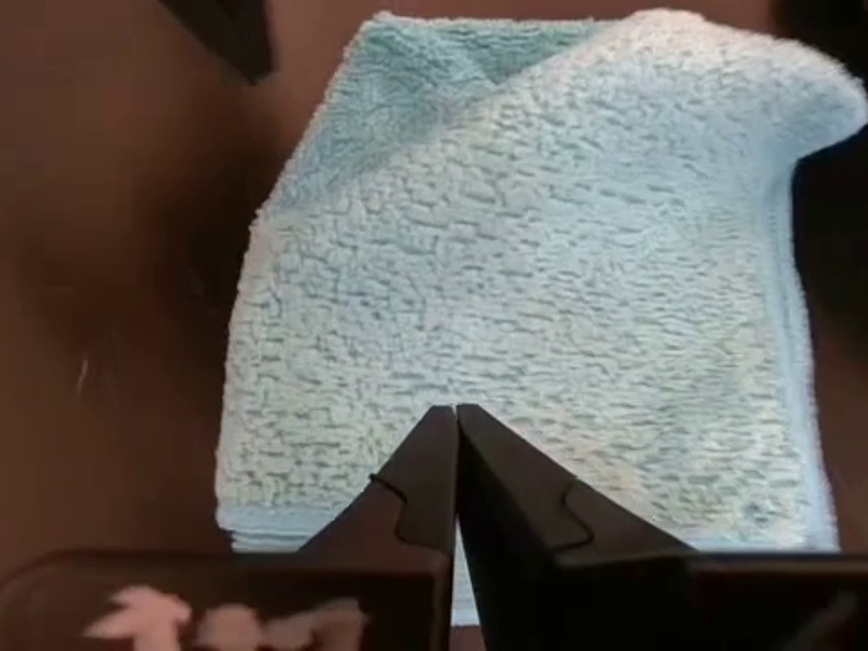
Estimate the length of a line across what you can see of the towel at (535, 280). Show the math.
Actual span ≈ 14.2 cm
Edge pixels: (240, 281), (795, 280)
Span in pixels = √((795 − 240)² + (281 − 280)²) = 555 px
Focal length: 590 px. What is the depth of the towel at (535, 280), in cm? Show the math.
Depth = focal length × actual span / span in pixels = 590 × 14.2 / 555 = 15.1 cm
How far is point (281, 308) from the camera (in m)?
0.137
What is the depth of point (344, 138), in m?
0.150
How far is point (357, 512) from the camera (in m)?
0.065
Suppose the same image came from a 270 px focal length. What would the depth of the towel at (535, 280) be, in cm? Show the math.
Depth = focal length × actual span / span in pixels = 270 × 14.2 / 555 = 6.9 cm
